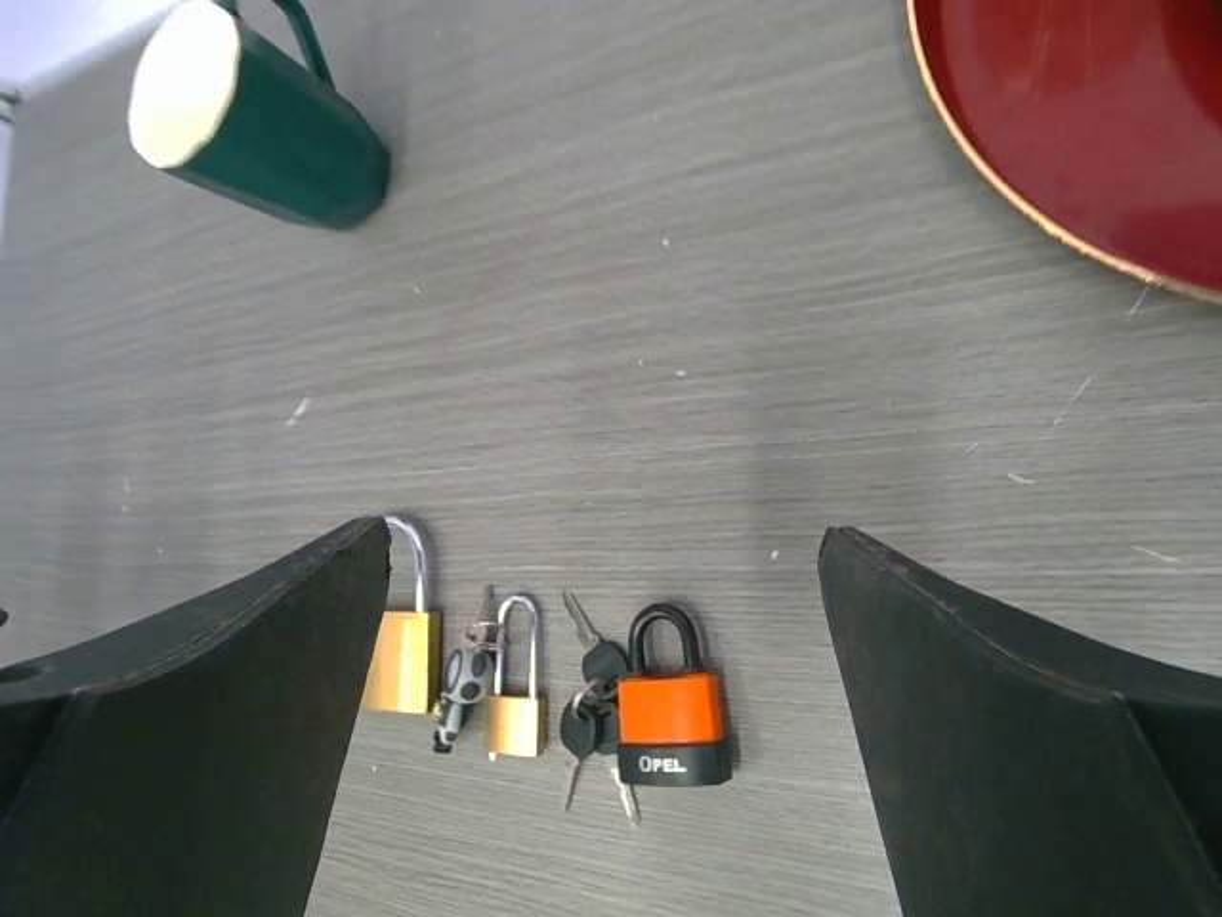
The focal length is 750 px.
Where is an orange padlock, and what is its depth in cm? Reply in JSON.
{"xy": [673, 725], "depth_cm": 29.9}
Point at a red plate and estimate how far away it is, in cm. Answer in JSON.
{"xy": [1083, 104], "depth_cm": 26.7}
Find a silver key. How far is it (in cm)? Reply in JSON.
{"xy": [587, 635], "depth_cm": 34.5}
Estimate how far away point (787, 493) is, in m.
0.309
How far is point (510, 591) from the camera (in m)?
0.369
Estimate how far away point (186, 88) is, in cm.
35.5
